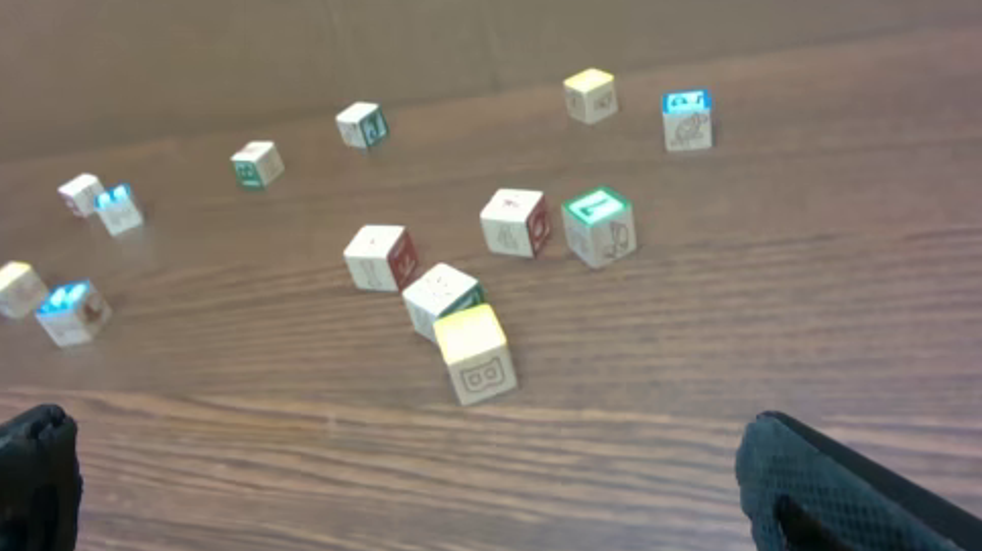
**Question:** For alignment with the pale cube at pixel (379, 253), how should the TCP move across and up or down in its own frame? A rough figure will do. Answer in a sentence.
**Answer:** To line the gripper up with the pale cube at pixel (379, 253) in its own frame, it should move 29 millimeters to the left and 120 millimeters down.

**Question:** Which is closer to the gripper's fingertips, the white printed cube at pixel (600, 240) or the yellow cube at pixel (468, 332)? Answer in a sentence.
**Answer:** It's the yellow cube that's closer.

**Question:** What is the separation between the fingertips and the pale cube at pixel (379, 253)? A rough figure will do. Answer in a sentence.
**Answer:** I estimate 298 millimeters.

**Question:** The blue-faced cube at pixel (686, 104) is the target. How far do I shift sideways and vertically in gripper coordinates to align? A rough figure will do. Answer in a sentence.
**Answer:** The alignment correction needed for the blue-faced cube at pixel (686, 104) in the end effector's frame is 171 millimeters to the right and 53 millimeters down.

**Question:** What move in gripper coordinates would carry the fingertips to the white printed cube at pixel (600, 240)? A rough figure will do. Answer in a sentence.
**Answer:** The gripper should go 95 millimeters to the right, 101 millimeters down and 252 millimeters forward.

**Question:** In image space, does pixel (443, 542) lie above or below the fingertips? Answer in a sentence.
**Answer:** Pixel (443, 542) appears below the fingertips in the frame.

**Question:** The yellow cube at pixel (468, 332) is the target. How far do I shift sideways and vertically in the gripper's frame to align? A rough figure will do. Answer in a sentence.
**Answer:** The alignment correction needed for the yellow cube at pixel (468, 332) in the end effector's frame is 19 millimeters to the right and 116 millimeters down.

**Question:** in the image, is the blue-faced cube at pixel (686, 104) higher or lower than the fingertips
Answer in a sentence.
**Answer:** In the image, the blue-faced cube at pixel (686, 104) appears higher than the fingertips.

